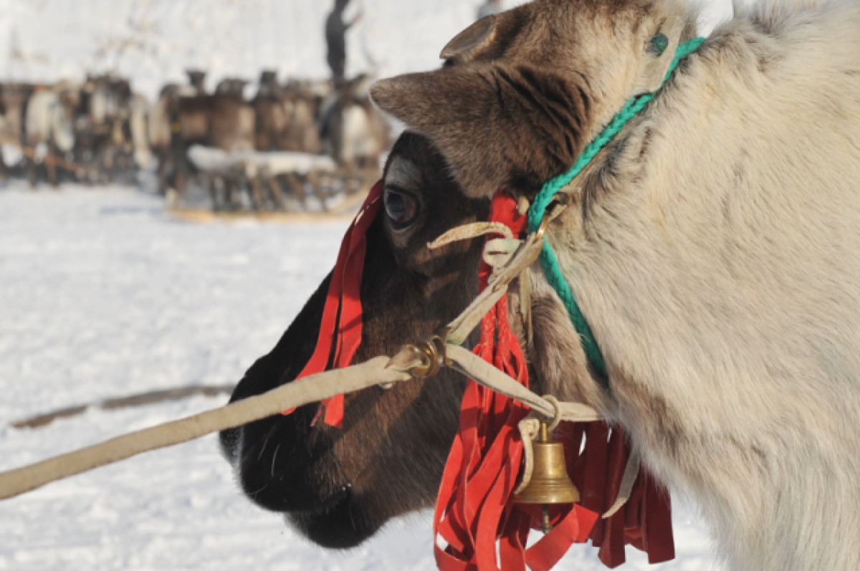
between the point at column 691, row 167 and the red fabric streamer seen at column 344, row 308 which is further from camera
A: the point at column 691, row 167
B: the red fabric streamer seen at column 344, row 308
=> B
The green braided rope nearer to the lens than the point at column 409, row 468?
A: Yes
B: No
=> A
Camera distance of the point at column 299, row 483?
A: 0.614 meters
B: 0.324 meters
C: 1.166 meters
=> C
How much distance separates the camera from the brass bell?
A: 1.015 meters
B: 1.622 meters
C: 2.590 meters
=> A
